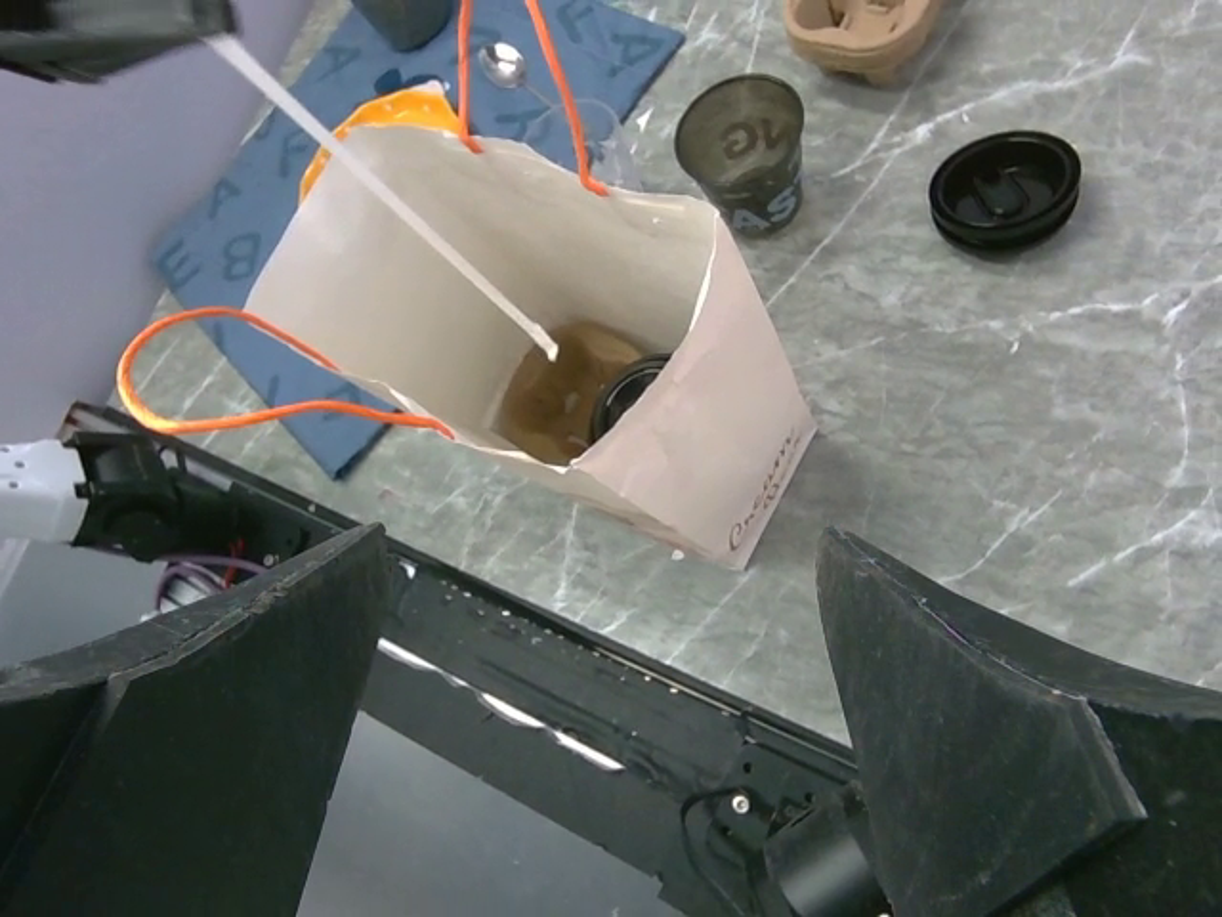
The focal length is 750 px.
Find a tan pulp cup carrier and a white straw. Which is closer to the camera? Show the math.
Tan pulp cup carrier: pixel (846, 37), depth ≈ 53.5 cm
White straw: pixel (231, 48), depth ≈ 29.7 cm
Comparison: 29.7 < 53.5
Answer: white straw
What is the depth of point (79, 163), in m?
0.766
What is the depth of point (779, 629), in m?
0.495
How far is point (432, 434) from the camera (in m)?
0.641
